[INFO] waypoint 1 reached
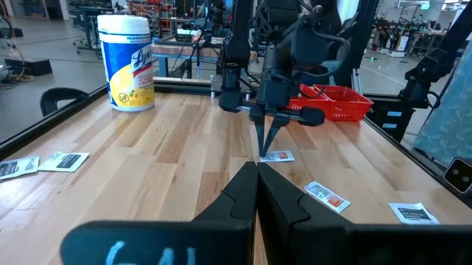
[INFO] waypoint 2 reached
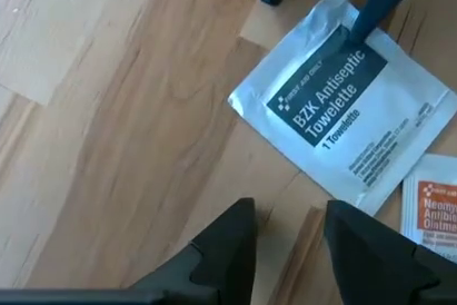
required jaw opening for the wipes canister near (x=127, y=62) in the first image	10.1 centimetres.
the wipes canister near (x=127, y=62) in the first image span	21.4 centimetres.
